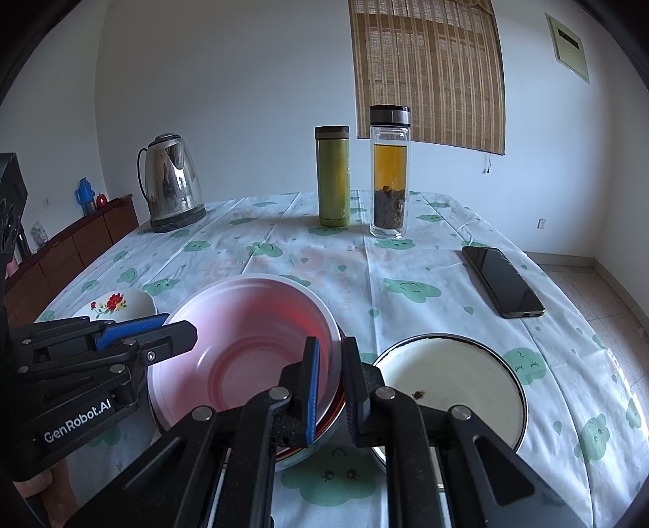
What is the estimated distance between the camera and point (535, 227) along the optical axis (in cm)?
162.8

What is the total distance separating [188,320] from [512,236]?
7.729 ft

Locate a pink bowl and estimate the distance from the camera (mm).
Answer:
[243, 345], 169 mm

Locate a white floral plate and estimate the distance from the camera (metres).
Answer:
(118,305), 0.218 metres

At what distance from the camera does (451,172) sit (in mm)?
1542

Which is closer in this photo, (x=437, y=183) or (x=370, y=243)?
(x=370, y=243)

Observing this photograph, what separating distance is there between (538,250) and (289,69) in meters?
2.60

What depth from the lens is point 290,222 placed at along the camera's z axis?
48.3cm

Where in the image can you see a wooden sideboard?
[73,252]

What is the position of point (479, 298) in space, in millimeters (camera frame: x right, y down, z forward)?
(182, 22, 259)

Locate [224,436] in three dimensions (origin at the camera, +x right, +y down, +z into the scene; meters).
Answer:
(-0.033, 0.050, 0.064)

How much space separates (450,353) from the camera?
0.15 m

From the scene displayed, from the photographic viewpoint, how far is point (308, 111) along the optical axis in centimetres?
140.5

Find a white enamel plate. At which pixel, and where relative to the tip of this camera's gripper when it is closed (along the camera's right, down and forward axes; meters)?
(450, 382), offset (0.090, 0.039, 0.028)

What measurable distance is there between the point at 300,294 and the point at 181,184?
550 millimetres

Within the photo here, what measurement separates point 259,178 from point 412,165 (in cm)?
110.9

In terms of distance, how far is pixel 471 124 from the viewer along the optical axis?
4.346ft

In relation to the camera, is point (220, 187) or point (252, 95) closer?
point (252, 95)

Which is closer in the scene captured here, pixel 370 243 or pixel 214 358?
pixel 214 358

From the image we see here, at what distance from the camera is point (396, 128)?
1.015 ft

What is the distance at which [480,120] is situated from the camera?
1.29 m

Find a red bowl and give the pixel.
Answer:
(331, 423)

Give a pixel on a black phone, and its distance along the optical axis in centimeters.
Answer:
(503, 280), 27.3 centimeters
